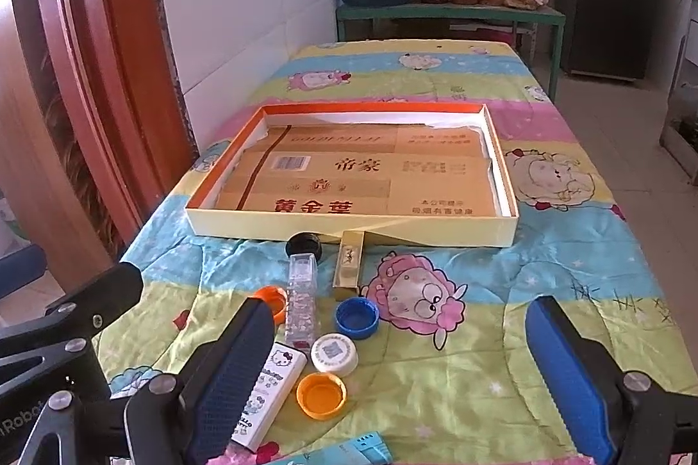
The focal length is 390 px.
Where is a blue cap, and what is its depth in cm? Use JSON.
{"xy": [356, 318], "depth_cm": 27.4}
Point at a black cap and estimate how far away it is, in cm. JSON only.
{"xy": [304, 244], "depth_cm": 32.3}
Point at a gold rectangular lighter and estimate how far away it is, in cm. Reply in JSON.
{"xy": [347, 264], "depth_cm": 29.8}
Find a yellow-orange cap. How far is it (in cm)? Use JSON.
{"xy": [320, 394], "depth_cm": 22.3}
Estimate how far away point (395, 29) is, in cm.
203.8
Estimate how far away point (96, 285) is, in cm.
11.2
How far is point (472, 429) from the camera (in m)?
0.205
